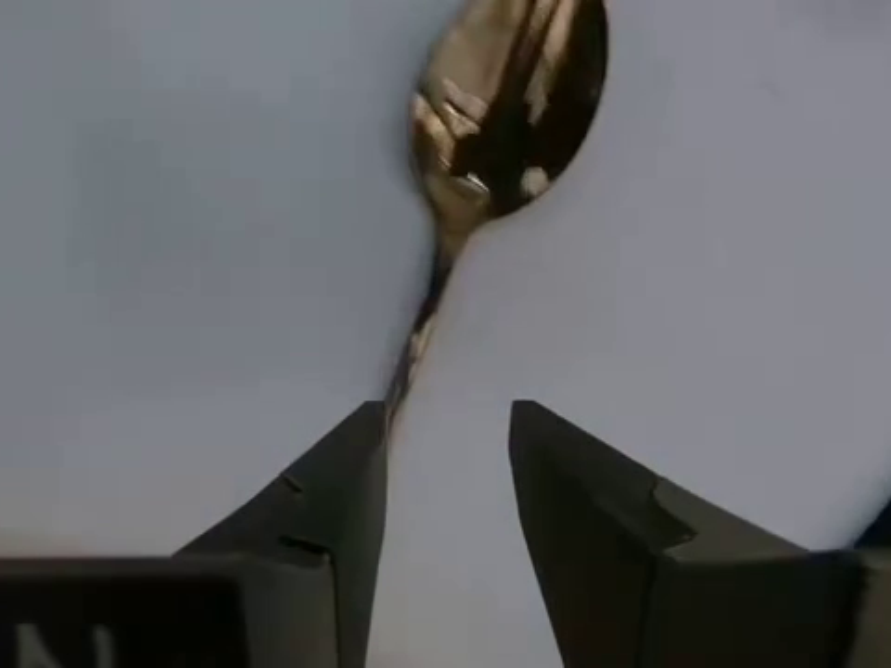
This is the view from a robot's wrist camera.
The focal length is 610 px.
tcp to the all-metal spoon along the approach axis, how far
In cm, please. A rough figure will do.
4 cm
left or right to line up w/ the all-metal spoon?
right
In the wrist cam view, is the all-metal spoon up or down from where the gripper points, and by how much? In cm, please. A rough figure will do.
up 6 cm
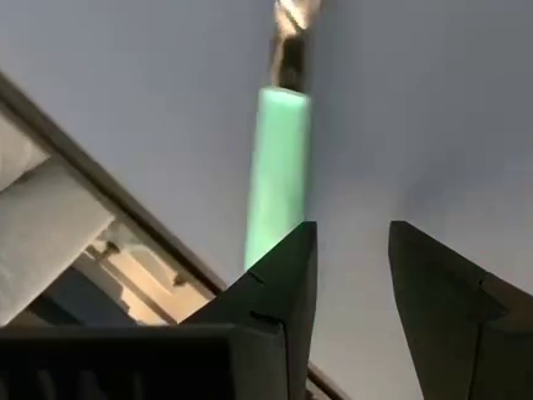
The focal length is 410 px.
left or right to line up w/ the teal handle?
left
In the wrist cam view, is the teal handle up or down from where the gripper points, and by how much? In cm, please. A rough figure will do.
up 1 cm
